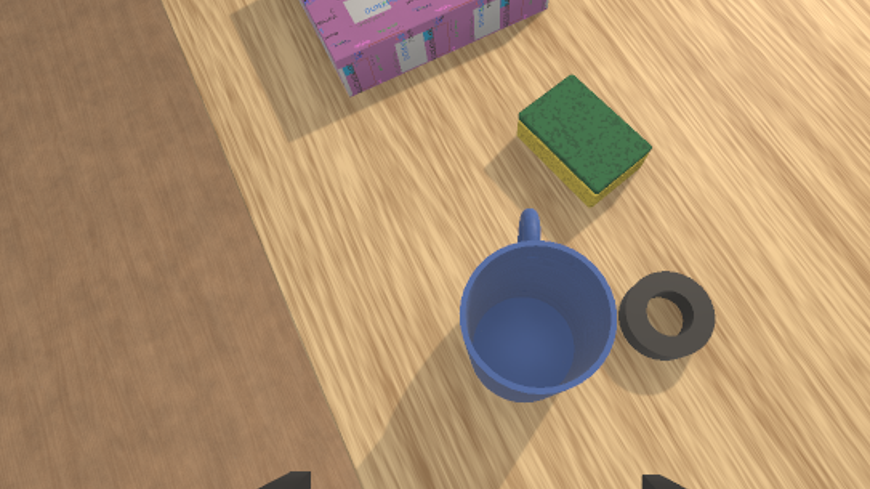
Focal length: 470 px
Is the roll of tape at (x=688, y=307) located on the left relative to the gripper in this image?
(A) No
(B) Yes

A

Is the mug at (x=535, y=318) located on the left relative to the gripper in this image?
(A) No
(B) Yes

A

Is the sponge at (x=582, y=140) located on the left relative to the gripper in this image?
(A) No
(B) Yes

A

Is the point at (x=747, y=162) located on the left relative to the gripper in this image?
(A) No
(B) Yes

A

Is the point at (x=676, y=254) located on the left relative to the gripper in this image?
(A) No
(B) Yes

A

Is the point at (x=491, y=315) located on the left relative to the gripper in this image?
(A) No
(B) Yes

A

